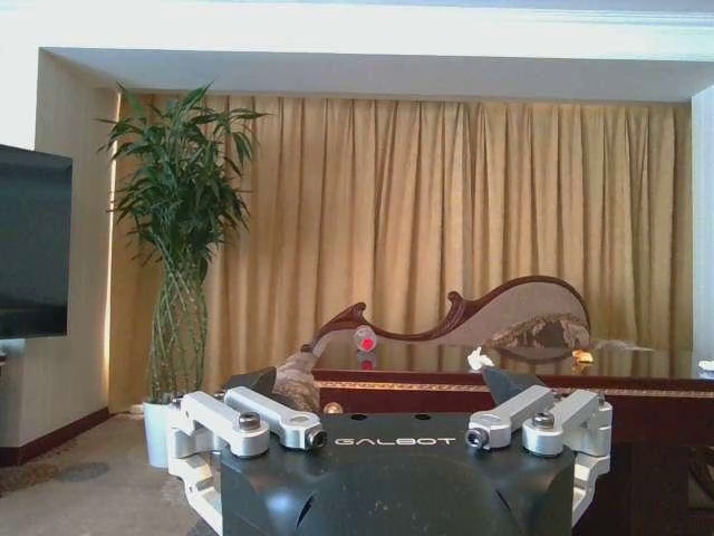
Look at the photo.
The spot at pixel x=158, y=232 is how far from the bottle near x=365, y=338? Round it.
~168 centimetres

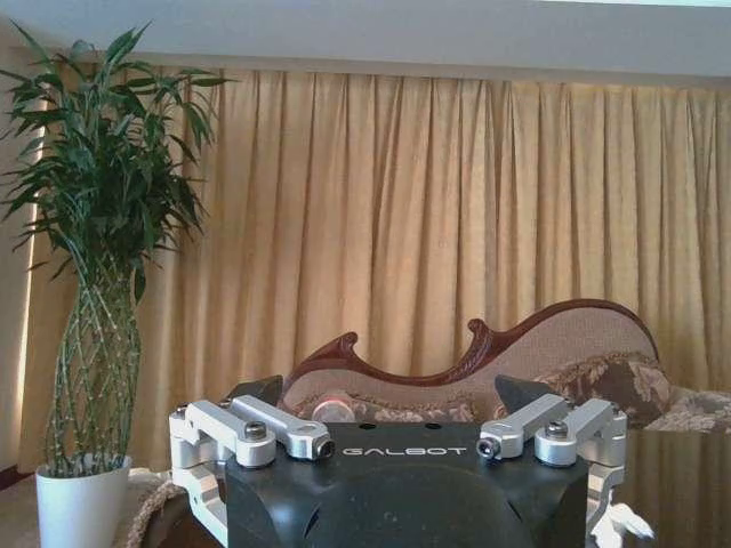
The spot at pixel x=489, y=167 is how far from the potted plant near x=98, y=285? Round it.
~205 centimetres

